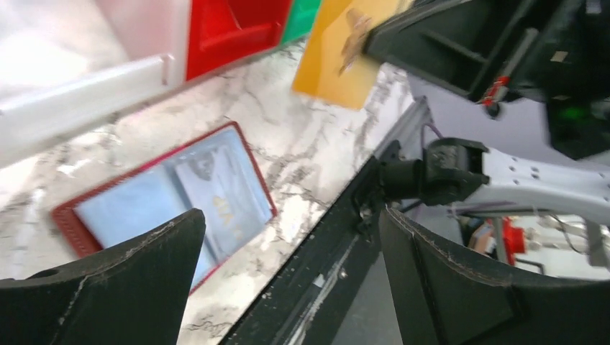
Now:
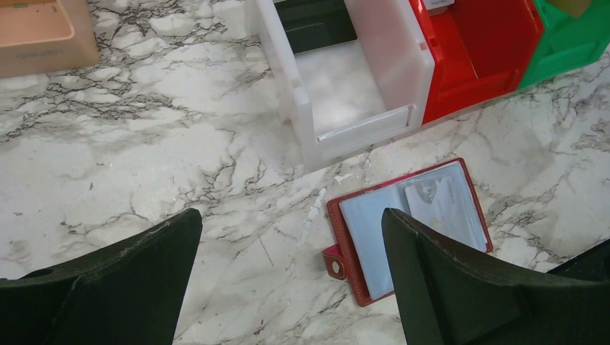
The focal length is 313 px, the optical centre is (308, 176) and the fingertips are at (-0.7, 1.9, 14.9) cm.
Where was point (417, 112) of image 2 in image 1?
[176, 65]
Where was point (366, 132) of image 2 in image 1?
[101, 94]
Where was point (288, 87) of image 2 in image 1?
out of view
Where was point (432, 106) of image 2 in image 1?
[195, 58]
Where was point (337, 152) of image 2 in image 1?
[51, 129]
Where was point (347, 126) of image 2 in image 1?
[61, 84]
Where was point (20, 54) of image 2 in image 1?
out of view
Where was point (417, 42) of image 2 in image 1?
out of view
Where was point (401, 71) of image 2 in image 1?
[143, 3]
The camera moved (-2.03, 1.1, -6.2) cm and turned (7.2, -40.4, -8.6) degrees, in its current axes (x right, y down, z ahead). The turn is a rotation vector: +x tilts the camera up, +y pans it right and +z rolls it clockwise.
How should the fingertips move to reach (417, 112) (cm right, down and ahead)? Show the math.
In image 1: (176, 65)
Lens distortion: small
Without the rotation = (176, 65) rotated by (-7.2, 40.4, 8.6) degrees = (421, 110)
Disparity in x = 421 - 417 = 4 px, too small to triangulate
Depth ≈ 28.1 cm
Right of the camera = (x - centre x) · depth / focal length = (417 - 308) · 28.1 / 313 = 9.8 cm
Down from the camera = (y - centre y) · depth / focal length = (112 - 176) · 28.1 / 313 = -5.7 cm
Offset = (right, down, depth) - fingertips = (9.8, -5.7, 28.1) - (-0.7, 1.9, 14.9) = (10.5, -7.6, 13.2) cm
Between the fingers? no
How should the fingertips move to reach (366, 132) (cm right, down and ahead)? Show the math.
In image 1: (101, 94)
Lens distortion: small, but the parallax is too slight for a reliable depth
Depth ≈ 27.6 cm
Right of the camera = (x - centre x) · depth / focal length = (366 - 308) · 27.6 / 313 = 5.1 cm
Down from the camera = (y - centre y) · depth / focal length = (132 - 176) · 27.6 / 313 = -3.9 cm
Offset = (right, down, depth) - fingertips = (5.1, -3.9, 27.6) - (-0.7, 1.9, 14.9) = (5.8, -5.8, 12.7) cm
Between the fingers? no
